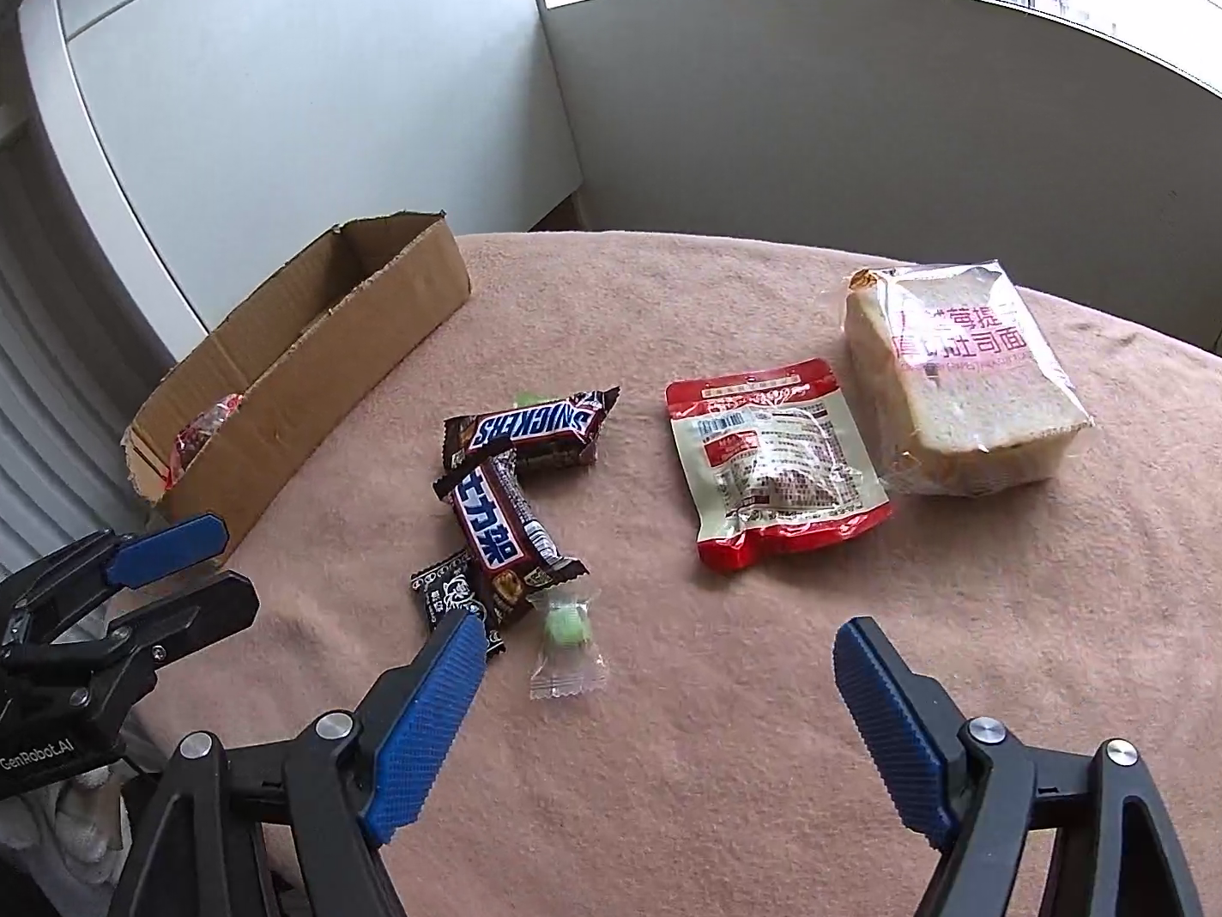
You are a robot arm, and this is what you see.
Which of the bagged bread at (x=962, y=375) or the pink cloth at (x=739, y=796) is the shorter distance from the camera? The pink cloth, it seems.
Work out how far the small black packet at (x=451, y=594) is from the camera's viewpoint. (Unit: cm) 18.8 centimetres from the camera.
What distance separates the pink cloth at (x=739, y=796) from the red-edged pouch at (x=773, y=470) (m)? Looks like 0.116 metres.
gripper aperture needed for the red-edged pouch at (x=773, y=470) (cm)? Around 7.5 centimetres across.
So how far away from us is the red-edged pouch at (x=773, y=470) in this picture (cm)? Depth: 19.4 centimetres.
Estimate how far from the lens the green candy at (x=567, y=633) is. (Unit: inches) About 6.8 inches.
